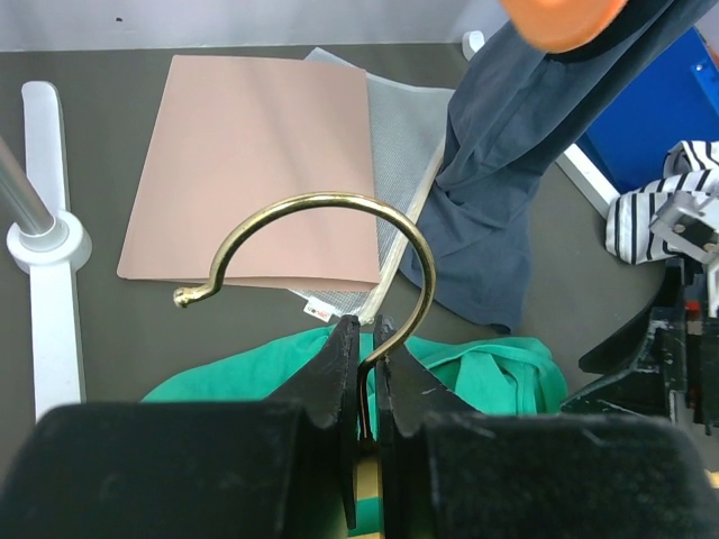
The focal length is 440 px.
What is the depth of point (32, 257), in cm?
35.9
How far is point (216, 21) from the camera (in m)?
0.528
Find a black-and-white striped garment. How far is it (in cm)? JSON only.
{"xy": [690, 162], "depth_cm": 50.7}
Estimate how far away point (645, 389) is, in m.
0.293
